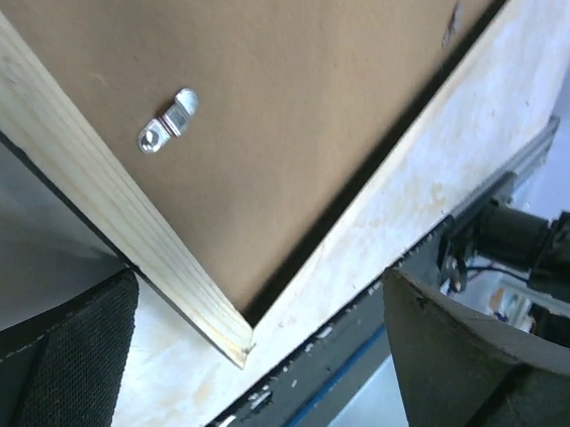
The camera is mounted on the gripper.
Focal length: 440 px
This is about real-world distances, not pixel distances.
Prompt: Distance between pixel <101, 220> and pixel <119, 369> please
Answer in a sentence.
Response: They're about 45 millimeters apart.

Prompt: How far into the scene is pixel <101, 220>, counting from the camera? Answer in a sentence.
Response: That's 125 millimeters.

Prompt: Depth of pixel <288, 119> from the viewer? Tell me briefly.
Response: Estimated at 185 millimeters.

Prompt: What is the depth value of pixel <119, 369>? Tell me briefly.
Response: 127 millimeters.

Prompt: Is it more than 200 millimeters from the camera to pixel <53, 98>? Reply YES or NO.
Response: NO

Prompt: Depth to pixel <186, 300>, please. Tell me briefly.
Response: Somewhere near 162 millimeters.

